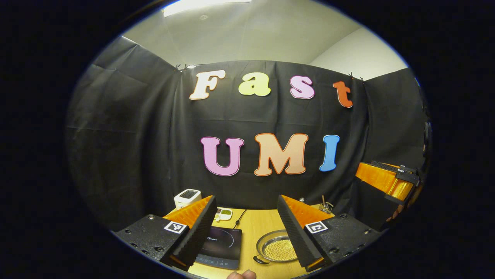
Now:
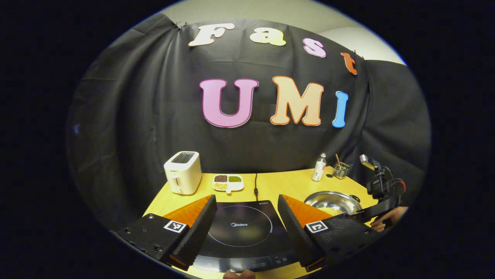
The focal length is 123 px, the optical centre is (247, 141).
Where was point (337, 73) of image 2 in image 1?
[326, 113]
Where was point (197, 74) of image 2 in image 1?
[198, 130]
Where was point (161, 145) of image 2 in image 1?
[174, 183]
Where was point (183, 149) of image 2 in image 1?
[190, 188]
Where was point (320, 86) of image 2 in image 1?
[304, 135]
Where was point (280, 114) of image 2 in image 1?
[263, 168]
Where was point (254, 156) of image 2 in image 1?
[244, 198]
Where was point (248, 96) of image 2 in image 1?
[236, 153]
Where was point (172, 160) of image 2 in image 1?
[180, 195]
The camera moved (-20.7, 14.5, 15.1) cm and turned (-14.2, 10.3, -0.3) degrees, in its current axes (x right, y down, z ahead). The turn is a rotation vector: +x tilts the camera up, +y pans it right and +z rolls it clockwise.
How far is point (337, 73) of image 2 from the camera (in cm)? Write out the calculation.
Match in image 1: (326, 113)
Lens distortion: too large to triangulate
Depth ≈ 55.7 cm
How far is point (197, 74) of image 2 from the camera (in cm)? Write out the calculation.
Match in image 1: (198, 130)
Lens distortion: too large to triangulate
Depth ≈ 54.6 cm
